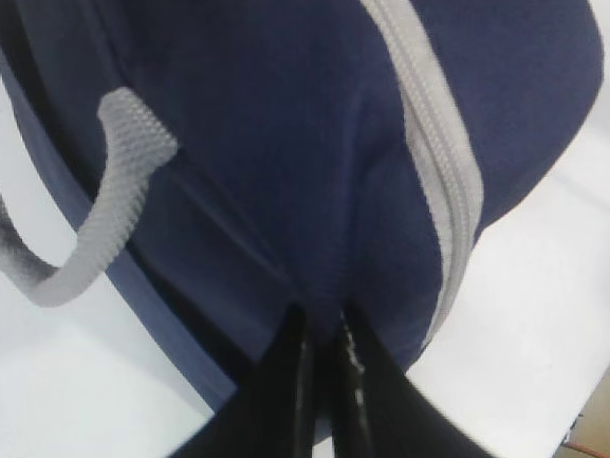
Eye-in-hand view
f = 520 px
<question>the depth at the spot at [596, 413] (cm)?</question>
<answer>It's roughly 30.0 cm from the lens.</answer>
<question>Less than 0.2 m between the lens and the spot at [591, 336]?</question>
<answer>No.</answer>
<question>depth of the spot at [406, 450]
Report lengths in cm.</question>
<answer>6.7 cm, roughly.</answer>
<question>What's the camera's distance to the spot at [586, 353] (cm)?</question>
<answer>It's roughly 31.0 cm from the lens.</answer>
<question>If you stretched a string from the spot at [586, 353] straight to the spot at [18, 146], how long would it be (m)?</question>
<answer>0.360 m</answer>
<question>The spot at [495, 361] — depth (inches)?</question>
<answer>Roughly 12.0 in.</answer>
